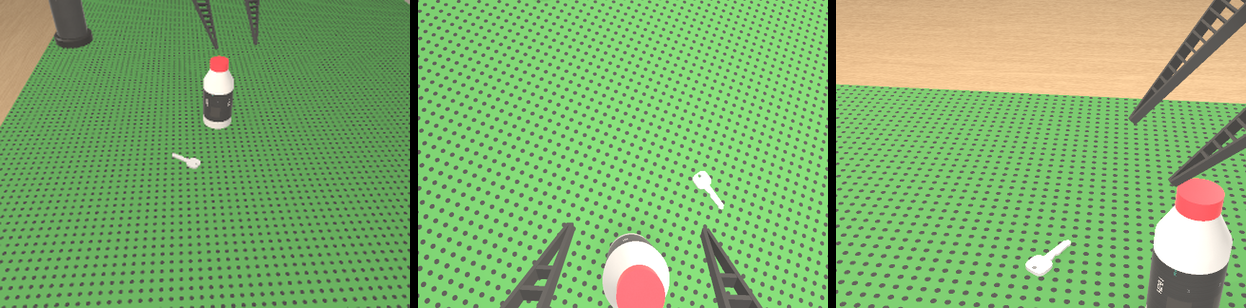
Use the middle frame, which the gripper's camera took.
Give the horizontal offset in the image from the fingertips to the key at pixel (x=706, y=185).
Relative to the jaws, the side-to-side position of the key at pixel (x=706, y=185) is 7.8 cm to the right.

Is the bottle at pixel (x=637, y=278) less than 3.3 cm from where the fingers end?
No.

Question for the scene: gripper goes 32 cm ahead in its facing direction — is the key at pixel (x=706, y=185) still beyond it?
No.

